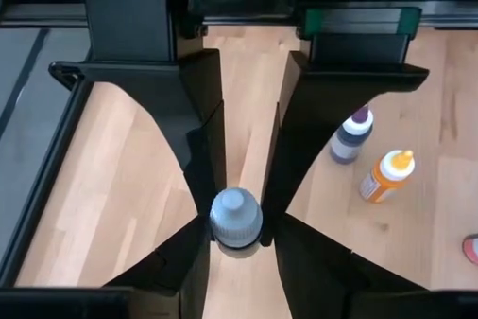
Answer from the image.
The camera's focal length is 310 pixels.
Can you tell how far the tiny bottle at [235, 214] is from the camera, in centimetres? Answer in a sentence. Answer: The tiny bottle at [235, 214] appears at a camera distance of 9.6 centimetres.
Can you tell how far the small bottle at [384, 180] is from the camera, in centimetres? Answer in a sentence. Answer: The small bottle at [384, 180] appears at a camera distance of 30.1 centimetres.
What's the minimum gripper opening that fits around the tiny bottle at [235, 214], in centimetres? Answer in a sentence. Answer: The estimated width of the tiny bottle at [235, 214] is 1.8 centimetres.
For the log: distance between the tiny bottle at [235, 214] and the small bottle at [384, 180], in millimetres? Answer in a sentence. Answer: Measured in 3D, the distance from the tiny bottle at [235, 214] to the small bottle at [384, 180] is 259 millimetres.
